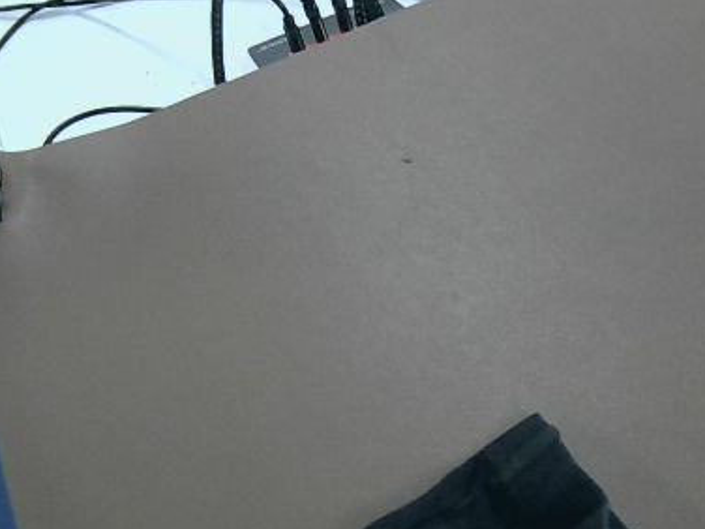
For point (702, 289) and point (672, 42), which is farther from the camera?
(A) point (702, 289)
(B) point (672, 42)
B
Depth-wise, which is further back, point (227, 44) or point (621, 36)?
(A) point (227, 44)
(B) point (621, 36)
A
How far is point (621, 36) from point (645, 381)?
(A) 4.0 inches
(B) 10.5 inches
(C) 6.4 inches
C
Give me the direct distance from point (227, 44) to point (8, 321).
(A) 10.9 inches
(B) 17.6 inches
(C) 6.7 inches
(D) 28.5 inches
A
